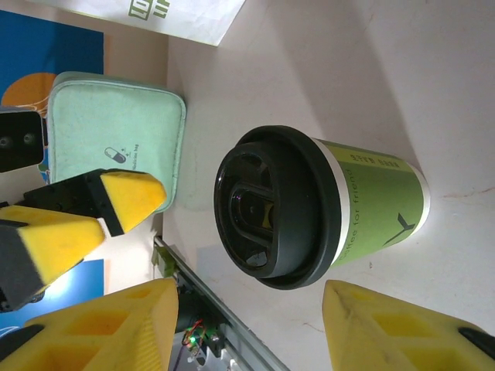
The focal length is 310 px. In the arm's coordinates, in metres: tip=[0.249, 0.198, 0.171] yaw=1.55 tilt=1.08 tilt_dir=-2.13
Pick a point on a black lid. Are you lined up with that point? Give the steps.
Black lid: pixel (277, 204)
Where the gripper would land, going straight down: (481, 244)
Offset right in the picture ≈ -0.027 m
Offset up in the picture ≈ 0.025 m
Picture right, in the arm's axes = (cos(yaw), sin(yaw)) = (cos(1.55), sin(1.55)) = (0.021, 1.000)
Picture up, in the arm's axes = (-sin(yaw), cos(yaw)) = (-1.000, 0.021)
Move = offset right · picture right + offset up · picture up = -0.027 · (0.021, 1.000) + 0.025 · (-1.000, 0.021) = (-0.026, -0.026) m
Target = tip + move = (0.249, 0.198) + (-0.026, -0.026) = (0.223, 0.172) m
Distance to move = √((-0.026)² + (-0.026)²) = 0.037 m
Lined up (within 0.02 m)? 0.037 ≥ 0.02, so no
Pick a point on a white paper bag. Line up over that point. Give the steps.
White paper bag: pixel (202, 21)
Where the gripper would land, going straight down: (481, 244)
Offset right in the picture ≈ -0.308 m
Offset up in the picture ≈ 0.260 m
Picture right, in the arm's axes = (cos(yaw), sin(yaw)) = (cos(1.55), sin(1.55)) = (0.021, 1.000)
Picture up, in the arm's axes = (-sin(yaw), cos(yaw)) = (-1.000, 0.021)
Move = offset right · picture right + offset up · picture up = -0.308 · (0.021, 1.000) + 0.260 · (-1.000, 0.021) = (-0.266, -0.303) m
Target = tip + move = (0.249, 0.198) + (-0.266, -0.303) = (-0.017, -0.105) m
Distance to move = √((-0.266)² + (-0.303)²) = 0.403 m
Lined up before the move (within 0.02 m)? 0.403 ≥ 0.02, so no
